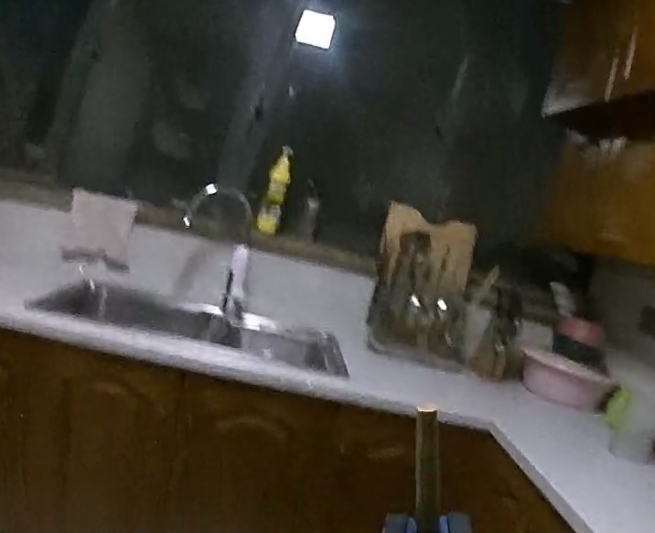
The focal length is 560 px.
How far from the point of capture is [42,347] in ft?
3.82

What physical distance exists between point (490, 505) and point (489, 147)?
4.130 feet

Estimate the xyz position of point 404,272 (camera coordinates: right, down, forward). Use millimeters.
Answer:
(215, 16, 1575)

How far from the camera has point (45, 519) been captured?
1.20 metres

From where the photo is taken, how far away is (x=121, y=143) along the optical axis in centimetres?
183.1

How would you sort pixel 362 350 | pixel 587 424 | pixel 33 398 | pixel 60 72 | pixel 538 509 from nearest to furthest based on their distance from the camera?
pixel 538 509 < pixel 33 398 < pixel 587 424 < pixel 362 350 < pixel 60 72

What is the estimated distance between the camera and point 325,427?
122.6 cm

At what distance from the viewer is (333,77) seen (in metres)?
1.87

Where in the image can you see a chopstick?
(427, 462)

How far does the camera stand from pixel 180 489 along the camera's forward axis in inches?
47.91

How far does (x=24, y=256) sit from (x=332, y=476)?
1.23m

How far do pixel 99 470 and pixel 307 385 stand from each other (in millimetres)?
547

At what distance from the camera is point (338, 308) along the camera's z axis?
174.5cm

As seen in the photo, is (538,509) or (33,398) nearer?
(538,509)

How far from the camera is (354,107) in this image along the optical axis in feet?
6.17

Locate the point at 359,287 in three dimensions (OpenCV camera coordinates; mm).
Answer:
(97, 63, 1748)

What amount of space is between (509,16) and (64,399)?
1.89 metres

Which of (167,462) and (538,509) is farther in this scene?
(167,462)
